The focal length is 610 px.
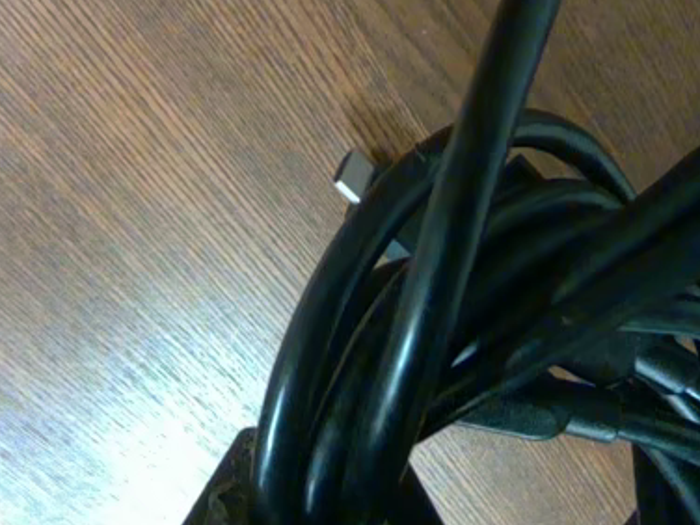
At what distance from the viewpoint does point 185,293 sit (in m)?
0.20

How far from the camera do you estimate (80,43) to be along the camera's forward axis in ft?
0.52

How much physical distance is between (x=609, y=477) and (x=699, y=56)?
0.16m

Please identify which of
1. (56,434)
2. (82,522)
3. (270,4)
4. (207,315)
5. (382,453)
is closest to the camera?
(382,453)

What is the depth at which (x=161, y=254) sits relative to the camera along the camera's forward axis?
0.19 m

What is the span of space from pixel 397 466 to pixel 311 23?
0.414ft

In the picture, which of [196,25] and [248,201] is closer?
[196,25]

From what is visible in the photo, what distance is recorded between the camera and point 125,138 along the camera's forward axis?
17.2 centimetres

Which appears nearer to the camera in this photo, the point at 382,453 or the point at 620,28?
the point at 382,453

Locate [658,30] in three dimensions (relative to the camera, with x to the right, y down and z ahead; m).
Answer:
(0.084, -0.063, 0.165)

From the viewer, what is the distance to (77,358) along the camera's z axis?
0.21 metres

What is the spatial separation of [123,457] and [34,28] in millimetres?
155

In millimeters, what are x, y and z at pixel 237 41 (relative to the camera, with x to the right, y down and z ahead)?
(-31, -60, 161)

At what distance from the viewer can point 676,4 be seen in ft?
0.53

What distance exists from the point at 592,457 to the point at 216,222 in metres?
0.17

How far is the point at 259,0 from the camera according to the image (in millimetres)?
156

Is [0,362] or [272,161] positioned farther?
[0,362]

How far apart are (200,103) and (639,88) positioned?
0.12 meters

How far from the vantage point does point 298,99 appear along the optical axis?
169 mm

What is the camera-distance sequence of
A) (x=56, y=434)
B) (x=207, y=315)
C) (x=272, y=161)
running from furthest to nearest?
(x=56, y=434), (x=207, y=315), (x=272, y=161)

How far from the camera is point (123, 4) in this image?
0.15m

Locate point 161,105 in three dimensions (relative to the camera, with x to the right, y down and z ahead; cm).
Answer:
(-5.3, -4.4, 16.8)

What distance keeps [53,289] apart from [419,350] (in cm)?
16.4
